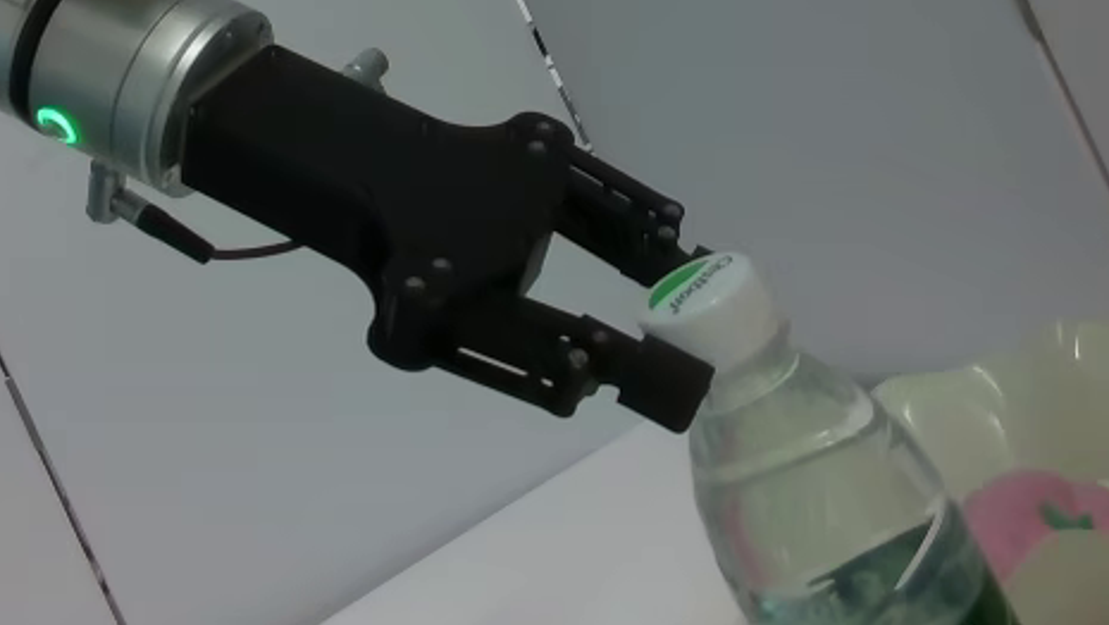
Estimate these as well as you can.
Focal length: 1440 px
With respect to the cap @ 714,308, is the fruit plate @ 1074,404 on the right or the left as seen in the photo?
right

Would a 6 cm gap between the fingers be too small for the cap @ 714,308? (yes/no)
no

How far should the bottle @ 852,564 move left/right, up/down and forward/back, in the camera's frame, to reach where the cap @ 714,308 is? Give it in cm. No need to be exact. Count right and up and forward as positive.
[-3, 6, 1]

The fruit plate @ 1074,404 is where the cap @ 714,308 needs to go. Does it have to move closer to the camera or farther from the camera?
farther

